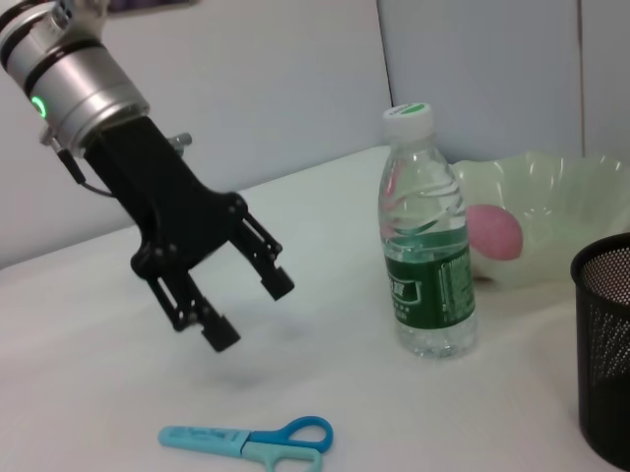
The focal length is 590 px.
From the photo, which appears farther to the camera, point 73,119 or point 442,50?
point 442,50

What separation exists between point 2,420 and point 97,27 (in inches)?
12.22

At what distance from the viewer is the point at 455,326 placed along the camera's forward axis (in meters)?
0.417

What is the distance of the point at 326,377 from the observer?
43.8 centimetres

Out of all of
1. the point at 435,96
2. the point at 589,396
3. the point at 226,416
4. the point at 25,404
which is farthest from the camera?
the point at 435,96

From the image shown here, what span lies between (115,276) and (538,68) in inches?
20.14

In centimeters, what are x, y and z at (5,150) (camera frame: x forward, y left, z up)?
(75.4, 39.5, 10.8)

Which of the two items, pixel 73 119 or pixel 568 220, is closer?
pixel 73 119

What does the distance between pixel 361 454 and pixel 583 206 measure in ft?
1.137

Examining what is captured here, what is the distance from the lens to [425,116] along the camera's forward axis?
371mm

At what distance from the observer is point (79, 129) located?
1.192ft

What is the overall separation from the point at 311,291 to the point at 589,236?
256 millimetres

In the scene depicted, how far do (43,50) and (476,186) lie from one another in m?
0.423

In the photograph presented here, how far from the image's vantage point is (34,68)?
1.185 ft

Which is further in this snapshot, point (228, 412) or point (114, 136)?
point (228, 412)

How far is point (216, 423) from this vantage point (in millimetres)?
416

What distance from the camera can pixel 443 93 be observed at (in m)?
0.794

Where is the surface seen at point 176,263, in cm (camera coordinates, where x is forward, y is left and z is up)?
(37.0, 9.0, -1.6)

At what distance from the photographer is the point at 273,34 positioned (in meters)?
0.824

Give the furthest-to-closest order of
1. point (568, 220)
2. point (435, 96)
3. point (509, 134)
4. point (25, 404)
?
1. point (435, 96)
2. point (509, 134)
3. point (568, 220)
4. point (25, 404)

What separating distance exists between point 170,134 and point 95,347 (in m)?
0.368

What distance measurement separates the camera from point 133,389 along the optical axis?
0.473 m

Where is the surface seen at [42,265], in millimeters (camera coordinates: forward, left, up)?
(755, 349, -36)
